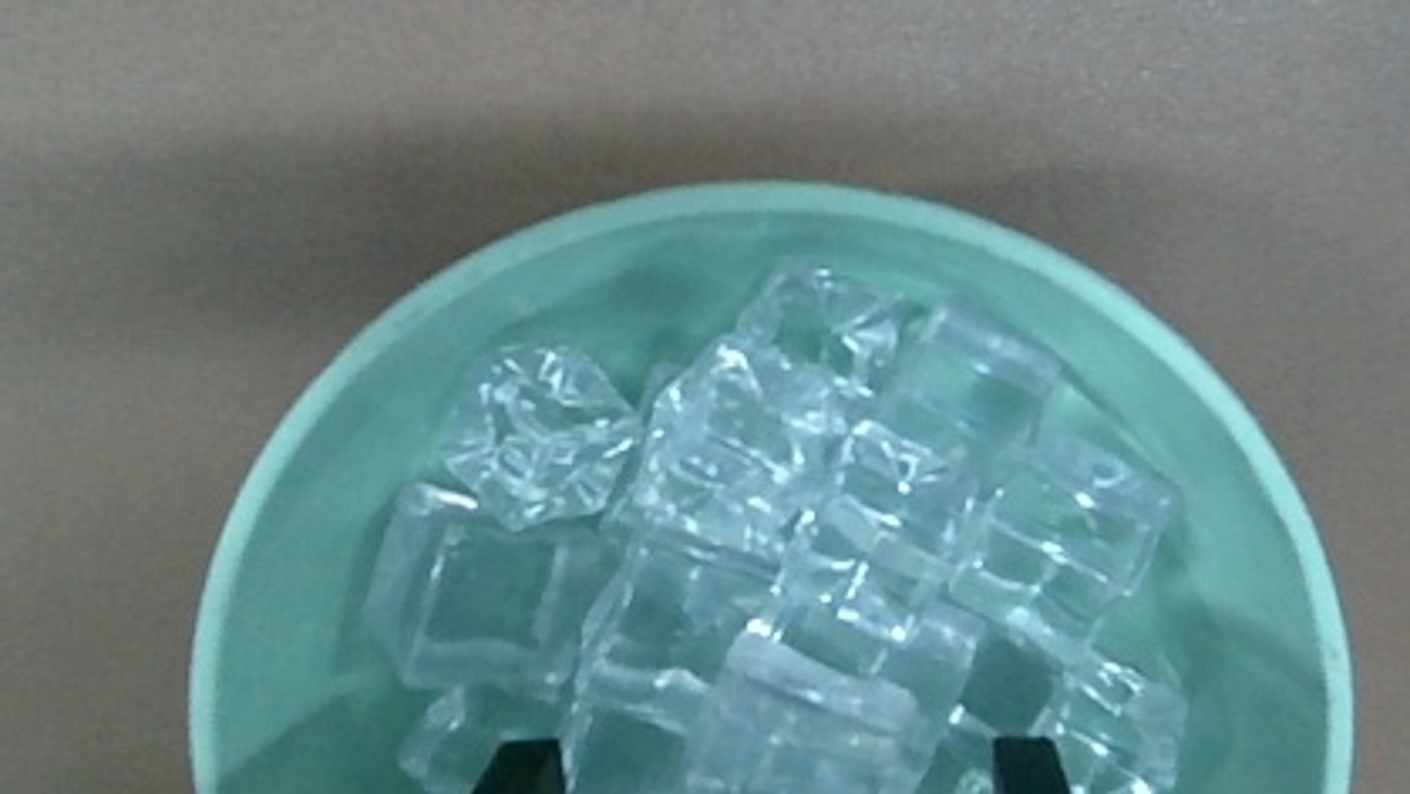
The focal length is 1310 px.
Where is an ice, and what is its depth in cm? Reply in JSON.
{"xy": [536, 439], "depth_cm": 17.0}
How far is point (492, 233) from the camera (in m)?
0.193
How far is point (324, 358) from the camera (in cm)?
19.6
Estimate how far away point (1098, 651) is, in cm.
17.8
